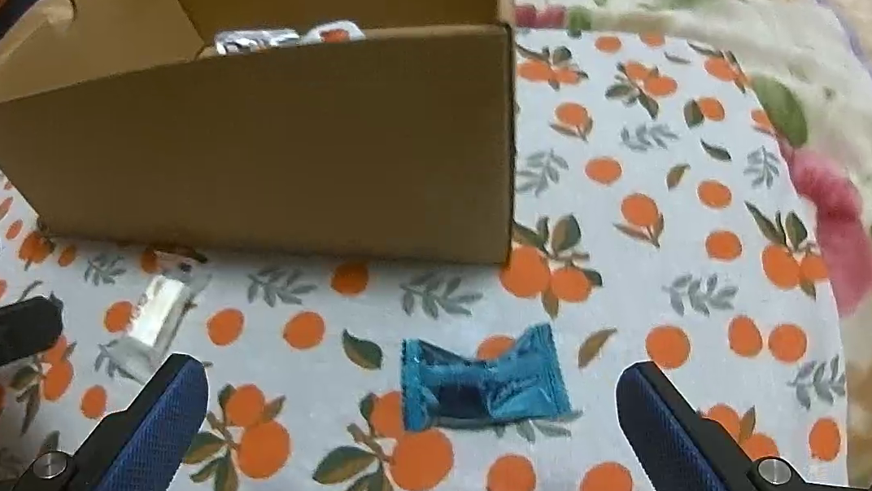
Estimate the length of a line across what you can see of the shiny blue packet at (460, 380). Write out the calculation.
True size ≈ 6.4 cm
Edges: (402, 388), (560, 369)
Size in the image = √((560 − 402)² + (388 − 369)²) = 159 px
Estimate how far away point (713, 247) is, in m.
0.218
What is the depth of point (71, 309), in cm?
24.9
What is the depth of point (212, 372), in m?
0.215
